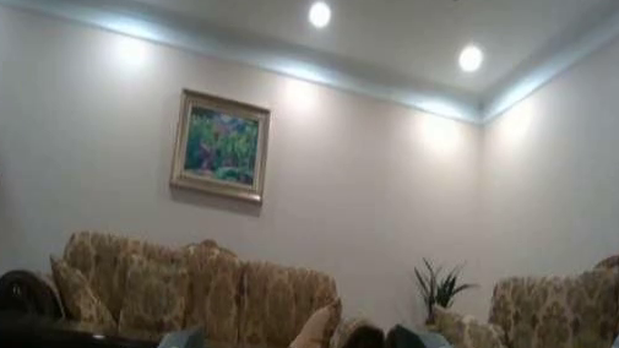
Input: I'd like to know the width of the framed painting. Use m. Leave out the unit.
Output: 0.77
